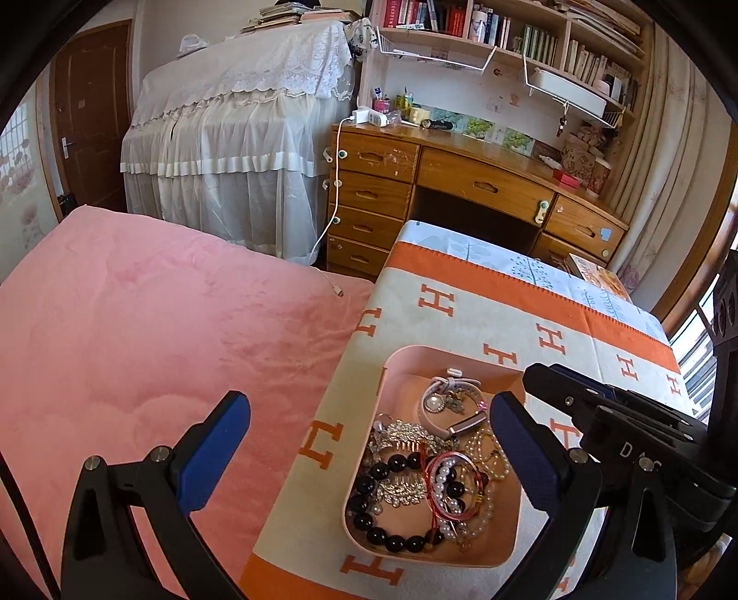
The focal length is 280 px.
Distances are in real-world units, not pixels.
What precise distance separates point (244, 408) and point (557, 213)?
3.503ft

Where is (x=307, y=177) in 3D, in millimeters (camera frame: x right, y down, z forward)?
(-243, -554, 1047)

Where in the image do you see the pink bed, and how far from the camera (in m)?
[152, 332], 0.425 m

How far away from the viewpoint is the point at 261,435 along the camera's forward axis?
1.107 feet

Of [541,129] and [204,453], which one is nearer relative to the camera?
[204,453]

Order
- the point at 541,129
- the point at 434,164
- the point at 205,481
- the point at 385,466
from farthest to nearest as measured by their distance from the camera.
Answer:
the point at 541,129 → the point at 434,164 → the point at 385,466 → the point at 205,481

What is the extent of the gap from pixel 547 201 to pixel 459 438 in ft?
3.017

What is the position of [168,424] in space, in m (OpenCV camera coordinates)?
(-0.295, 0.164, 0.320)

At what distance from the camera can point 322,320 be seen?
48.5cm

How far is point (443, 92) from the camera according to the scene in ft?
3.403

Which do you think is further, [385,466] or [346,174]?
[346,174]

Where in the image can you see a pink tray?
(364, 466)

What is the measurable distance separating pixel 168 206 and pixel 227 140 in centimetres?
58.8

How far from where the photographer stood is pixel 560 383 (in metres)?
0.124

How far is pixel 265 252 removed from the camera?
4.198ft

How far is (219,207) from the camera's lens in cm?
115.7

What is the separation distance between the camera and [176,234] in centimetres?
63.5

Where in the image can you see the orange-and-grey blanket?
[530,323]

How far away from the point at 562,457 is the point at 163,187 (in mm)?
1719

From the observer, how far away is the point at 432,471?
0.176 m
